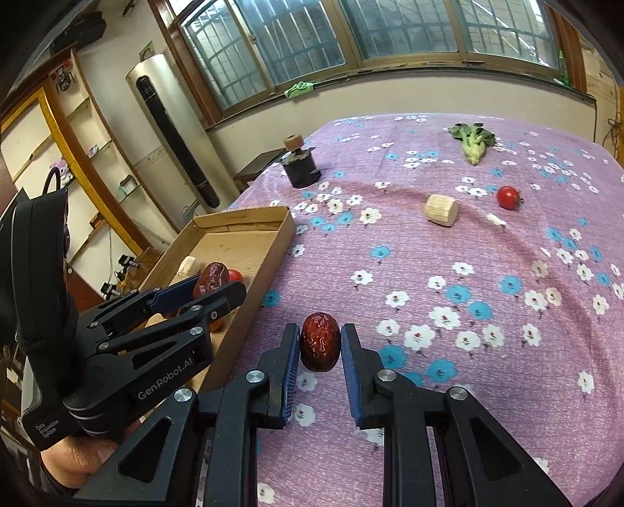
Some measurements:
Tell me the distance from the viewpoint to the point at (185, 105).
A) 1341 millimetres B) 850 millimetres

A

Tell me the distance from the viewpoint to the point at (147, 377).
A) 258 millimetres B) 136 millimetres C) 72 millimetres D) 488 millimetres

C

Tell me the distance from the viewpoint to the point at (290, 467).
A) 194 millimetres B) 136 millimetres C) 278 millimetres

B

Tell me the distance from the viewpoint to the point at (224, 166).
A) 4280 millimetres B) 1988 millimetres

B

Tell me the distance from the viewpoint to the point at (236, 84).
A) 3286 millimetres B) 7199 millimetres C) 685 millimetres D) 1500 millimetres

D

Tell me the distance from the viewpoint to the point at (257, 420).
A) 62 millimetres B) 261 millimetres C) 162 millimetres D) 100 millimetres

A

